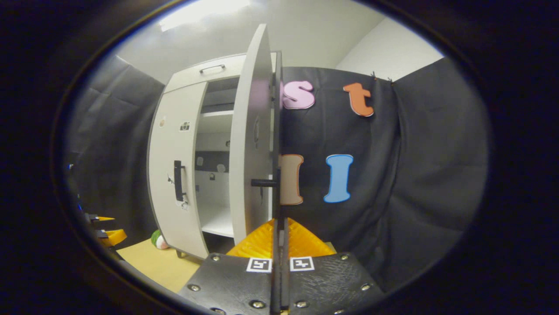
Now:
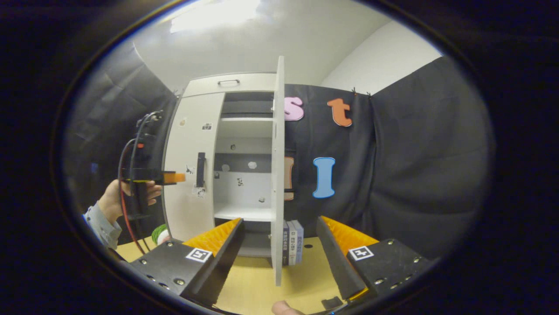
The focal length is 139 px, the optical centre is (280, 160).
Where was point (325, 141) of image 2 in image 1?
[341, 134]
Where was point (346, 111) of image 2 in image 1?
[366, 98]
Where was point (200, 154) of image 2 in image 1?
[176, 162]
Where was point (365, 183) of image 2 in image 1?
[386, 186]
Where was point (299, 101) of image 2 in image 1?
[309, 86]
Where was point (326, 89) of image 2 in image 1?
[341, 73]
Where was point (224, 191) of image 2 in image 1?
[223, 193]
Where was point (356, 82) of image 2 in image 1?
[376, 65]
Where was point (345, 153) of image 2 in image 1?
[366, 149]
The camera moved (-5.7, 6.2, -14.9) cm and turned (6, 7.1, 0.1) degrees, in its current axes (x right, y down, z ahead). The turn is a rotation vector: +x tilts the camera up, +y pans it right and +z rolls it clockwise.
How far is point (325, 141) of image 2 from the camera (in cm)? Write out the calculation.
In image 1: (341, 134)
Lens distortion: too large to triangulate
Estimated depth ≈ 90.5 cm
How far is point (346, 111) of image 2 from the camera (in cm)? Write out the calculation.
In image 1: (366, 98)
Lens distortion: too large to triangulate
Estimated depth ≈ 94.0 cm
